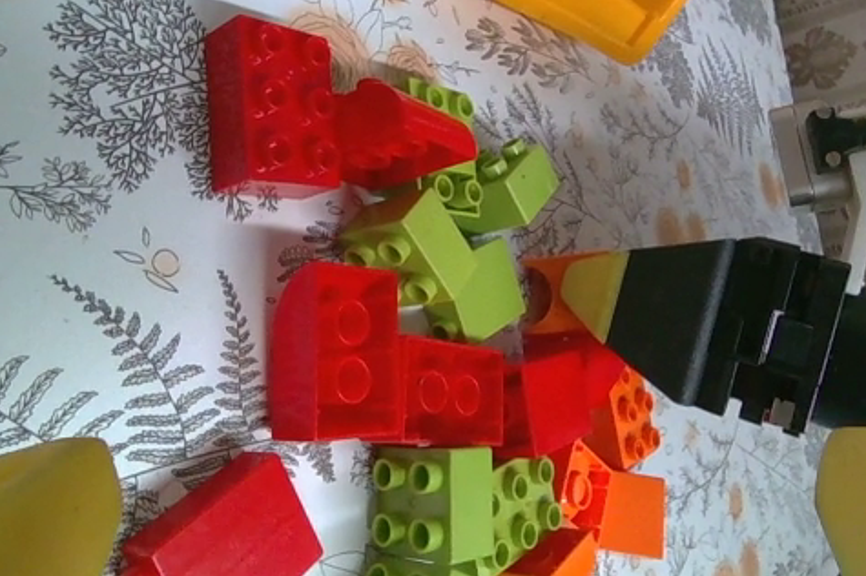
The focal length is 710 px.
Q: Starting at the middle of the photo, does the path to the red lego at <219, 558> head away from or towards the left border?
A: towards
Q: Where should a highlight box go to cover the red lego at <219, 558>, left or right?
A: left
